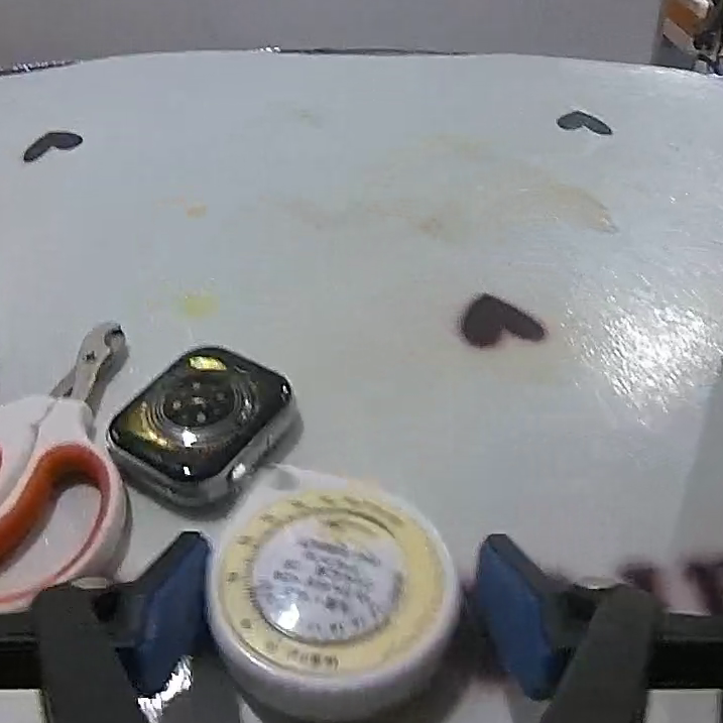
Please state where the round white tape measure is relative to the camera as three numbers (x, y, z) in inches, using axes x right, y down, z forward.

-0.1, 1.6, 5.6

